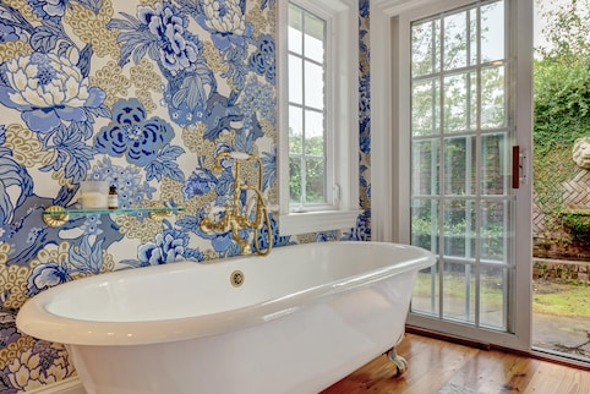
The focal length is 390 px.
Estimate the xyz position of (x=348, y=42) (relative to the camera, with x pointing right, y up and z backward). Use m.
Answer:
(0.37, 1.07, -2.70)

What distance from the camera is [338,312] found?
4.55 ft

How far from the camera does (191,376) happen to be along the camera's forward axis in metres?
1.01

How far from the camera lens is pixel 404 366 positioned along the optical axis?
187 cm

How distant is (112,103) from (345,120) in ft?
5.13

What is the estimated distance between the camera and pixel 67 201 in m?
1.46

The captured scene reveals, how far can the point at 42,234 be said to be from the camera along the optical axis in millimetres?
1392

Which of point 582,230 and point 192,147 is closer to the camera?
point 192,147

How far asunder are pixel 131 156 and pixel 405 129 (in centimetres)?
175

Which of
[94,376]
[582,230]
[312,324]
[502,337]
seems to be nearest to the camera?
[94,376]

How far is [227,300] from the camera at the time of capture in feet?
5.87

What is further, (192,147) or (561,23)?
(561,23)

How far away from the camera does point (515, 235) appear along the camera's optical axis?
2.12 metres

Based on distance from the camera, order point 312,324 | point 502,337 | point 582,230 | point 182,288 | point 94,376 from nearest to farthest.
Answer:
point 94,376, point 312,324, point 182,288, point 502,337, point 582,230

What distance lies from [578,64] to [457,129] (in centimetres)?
382

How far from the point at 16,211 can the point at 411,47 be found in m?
2.38

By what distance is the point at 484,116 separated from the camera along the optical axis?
7.39 feet

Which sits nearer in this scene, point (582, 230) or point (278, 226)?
point (278, 226)

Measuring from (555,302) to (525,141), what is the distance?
7.62 feet

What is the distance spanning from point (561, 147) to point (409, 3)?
3.69 m

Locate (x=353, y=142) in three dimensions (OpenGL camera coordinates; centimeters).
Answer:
(41, 38, -268)

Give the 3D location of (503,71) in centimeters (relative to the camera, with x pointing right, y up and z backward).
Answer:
(120, 72, -219)

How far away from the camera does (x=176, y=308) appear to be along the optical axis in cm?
162
